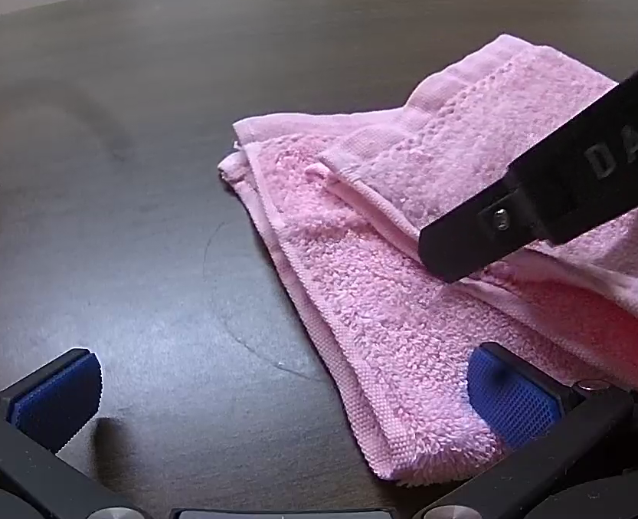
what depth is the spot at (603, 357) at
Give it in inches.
roughly 5.6 in

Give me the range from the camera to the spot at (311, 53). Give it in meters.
roughly 0.355 m

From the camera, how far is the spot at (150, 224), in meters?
roughly 0.220 m

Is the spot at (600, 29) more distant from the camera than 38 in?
no

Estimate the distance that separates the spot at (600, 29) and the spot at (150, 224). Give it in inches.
roughly 16.3 in

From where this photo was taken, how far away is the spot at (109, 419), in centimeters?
roughly 15.2 cm

